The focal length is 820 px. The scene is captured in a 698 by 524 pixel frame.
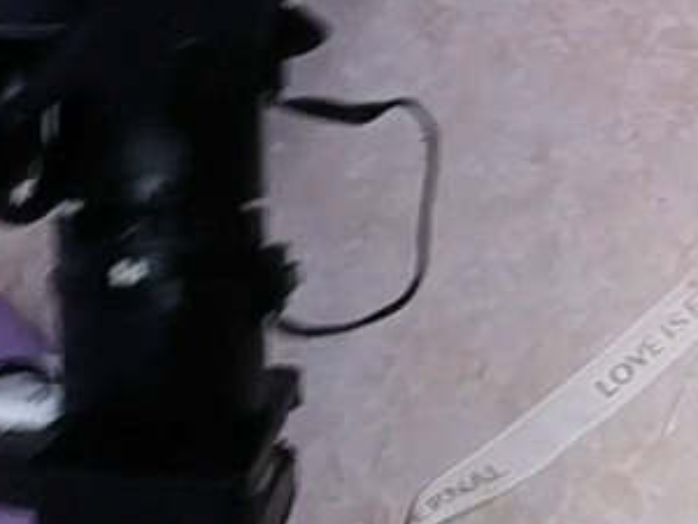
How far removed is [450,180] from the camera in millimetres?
431

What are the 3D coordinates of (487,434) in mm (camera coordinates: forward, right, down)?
(348, 60, 74)

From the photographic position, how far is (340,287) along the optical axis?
0.417 m

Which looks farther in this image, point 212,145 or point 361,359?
point 361,359

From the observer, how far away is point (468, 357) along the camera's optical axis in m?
0.372

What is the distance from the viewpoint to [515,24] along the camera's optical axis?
1.581 ft

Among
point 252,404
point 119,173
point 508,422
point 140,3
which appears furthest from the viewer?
point 508,422

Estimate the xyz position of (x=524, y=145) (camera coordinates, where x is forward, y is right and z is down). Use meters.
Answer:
(0.428, 0.094, -0.061)

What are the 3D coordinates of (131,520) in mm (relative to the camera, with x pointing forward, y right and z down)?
(188, -52, 63)

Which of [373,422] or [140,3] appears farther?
[373,422]

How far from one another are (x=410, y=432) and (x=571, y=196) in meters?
0.141

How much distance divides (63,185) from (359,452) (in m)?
0.216

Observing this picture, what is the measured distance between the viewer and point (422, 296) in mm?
398

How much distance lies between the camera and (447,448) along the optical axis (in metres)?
0.351

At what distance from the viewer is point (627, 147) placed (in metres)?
0.405

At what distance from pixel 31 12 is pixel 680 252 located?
0.307m

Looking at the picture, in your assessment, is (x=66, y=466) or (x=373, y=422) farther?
(x=373, y=422)

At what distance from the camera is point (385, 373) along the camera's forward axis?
0.381 m

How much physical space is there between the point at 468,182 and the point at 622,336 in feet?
0.396

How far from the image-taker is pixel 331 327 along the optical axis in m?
0.404

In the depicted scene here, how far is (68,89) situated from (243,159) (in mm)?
45

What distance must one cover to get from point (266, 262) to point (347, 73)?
0.318 m

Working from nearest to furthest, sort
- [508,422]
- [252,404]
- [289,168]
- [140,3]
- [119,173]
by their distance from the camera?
[140,3], [119,173], [252,404], [508,422], [289,168]
